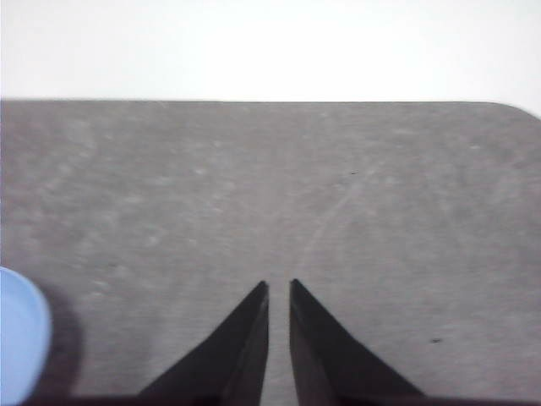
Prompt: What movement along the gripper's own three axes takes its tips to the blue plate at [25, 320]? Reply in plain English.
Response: The move that takes the tool tip to the blue plate, in its own frame, is 168 millimetres to the left, 94 millimetres down and 105 millimetres forward.

